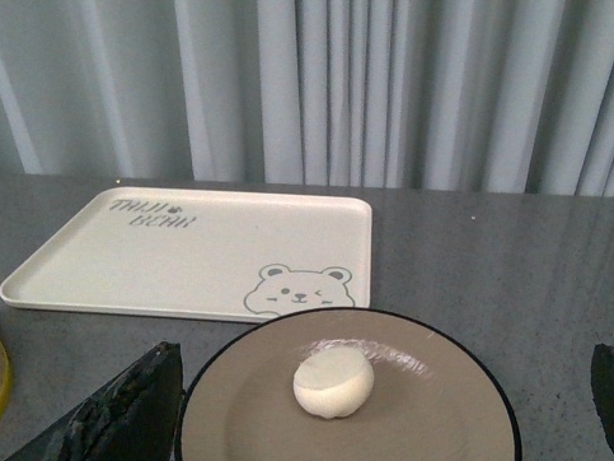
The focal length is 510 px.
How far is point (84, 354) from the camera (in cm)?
43.8
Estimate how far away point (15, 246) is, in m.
0.60
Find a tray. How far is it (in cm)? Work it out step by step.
Pixel: (211, 255)
Edges: (42, 246), (369, 263)
Size in pixels = √((369 - 42)² + (263 - 246)²) = 327 px
Actual size ≈ 37.5 cm
Distance from the camera = focal length × actual size / size in pixels = 510 × 37.5 / 327 = 58.5 cm
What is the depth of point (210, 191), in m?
0.71
